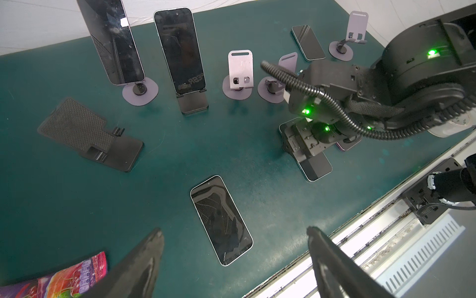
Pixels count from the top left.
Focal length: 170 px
To face the colourful packet head-on, the hand should translate ten inches left and eight inches down.
The left/right gap between the gripper fingers and the flat phone measures one inch left.
By my estimate, the flat phone is thirteen inches from the camera.
The approach depth from the fingertips to the colourful packet is about four inches.
